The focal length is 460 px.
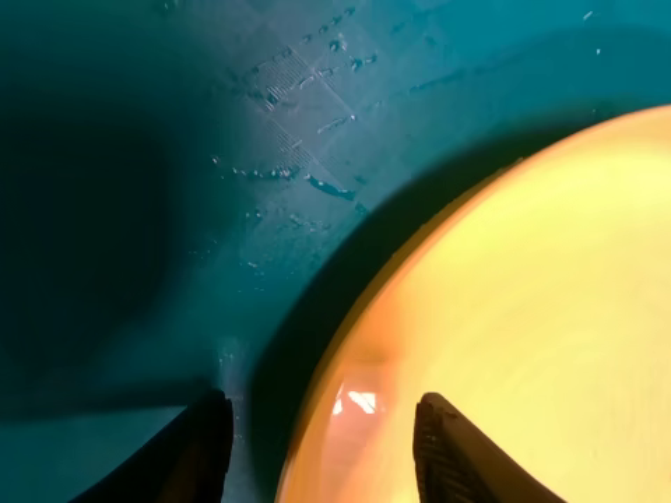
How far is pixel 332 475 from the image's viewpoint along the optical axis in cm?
11.1

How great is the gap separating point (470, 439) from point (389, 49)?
2.96 inches

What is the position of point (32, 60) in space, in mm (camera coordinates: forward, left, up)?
(77, 53, 33)

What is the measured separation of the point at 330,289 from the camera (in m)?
0.103

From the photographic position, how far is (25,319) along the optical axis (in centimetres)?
8.7

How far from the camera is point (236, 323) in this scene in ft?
0.326

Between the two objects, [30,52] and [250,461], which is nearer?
[30,52]

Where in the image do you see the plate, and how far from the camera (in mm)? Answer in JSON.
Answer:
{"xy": [573, 292], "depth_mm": 121}

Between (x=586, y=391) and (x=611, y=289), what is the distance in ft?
0.101

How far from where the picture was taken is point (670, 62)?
0.373 ft

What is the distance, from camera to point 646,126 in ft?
0.360

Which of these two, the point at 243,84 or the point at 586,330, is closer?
the point at 243,84

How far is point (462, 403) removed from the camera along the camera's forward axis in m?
0.118

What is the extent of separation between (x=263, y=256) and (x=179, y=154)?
0.088 feet

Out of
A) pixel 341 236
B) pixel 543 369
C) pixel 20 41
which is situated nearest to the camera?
pixel 20 41

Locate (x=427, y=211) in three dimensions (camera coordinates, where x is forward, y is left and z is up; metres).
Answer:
(0.105, -0.021, 0.009)

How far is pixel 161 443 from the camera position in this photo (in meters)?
0.068
